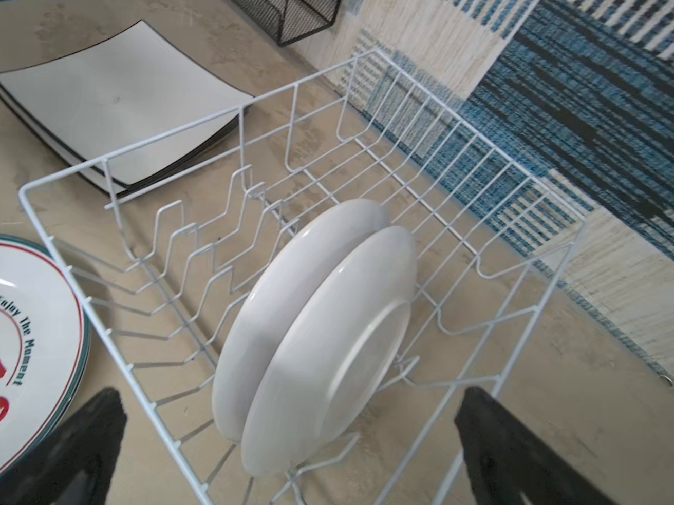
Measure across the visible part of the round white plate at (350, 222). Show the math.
Actual size ≈ 15.7 cm
Edge pixels: (213, 412), (359, 199)
Size in the image = √((359 - 213)² + (412 - 199)²) = 258 px
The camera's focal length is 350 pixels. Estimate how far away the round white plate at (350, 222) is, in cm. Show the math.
Distance = focal length · actual size / size in the image = 350 · 15.7 / 258 = 21.3 cm
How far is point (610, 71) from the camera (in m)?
0.38
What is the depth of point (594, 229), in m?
0.46
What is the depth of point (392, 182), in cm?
51.6
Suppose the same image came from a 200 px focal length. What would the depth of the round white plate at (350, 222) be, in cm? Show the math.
Distance = focal length · actual size / size in the image = 200 · 15.7 / 258 = 12.2 cm
